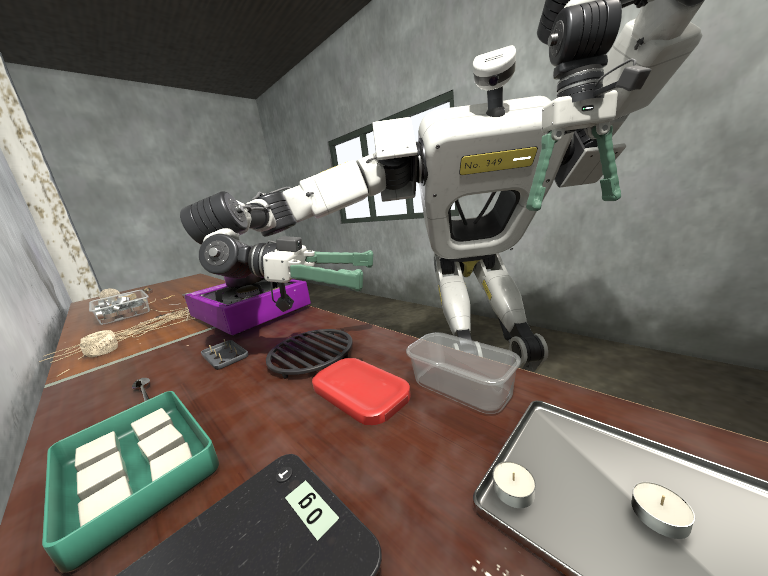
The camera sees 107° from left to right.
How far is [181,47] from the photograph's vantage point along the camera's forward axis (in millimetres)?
2605

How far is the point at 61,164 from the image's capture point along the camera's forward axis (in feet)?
9.132

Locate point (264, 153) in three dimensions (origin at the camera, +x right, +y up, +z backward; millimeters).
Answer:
(-1718, 1934, -4115)

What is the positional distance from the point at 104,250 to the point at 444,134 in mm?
3908

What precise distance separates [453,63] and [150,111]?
3336 millimetres

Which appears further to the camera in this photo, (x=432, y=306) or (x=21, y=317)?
(x=432, y=306)

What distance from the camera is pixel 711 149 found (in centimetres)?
134.2

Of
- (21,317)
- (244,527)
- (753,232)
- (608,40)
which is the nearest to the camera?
(244,527)

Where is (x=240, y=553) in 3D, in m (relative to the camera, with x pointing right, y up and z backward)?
(-0.124, -0.229, -0.247)

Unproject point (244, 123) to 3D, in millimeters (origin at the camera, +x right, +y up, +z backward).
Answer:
(-1894, 2233, -3886)

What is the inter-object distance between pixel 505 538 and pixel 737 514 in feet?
0.641

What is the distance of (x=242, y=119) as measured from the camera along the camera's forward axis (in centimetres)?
386.3

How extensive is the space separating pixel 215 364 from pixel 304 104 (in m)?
3.525

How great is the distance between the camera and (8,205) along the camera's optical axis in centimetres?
118.7

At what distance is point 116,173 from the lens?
120.53 inches

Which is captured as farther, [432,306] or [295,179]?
[295,179]

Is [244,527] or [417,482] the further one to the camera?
[417,482]

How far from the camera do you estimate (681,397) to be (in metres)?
1.327

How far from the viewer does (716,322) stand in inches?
58.80

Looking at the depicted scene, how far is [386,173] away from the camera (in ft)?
2.742

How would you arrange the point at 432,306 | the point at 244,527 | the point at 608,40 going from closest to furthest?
the point at 244,527 < the point at 608,40 < the point at 432,306

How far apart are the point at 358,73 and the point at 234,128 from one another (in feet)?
6.970

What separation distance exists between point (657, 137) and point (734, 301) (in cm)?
90.6
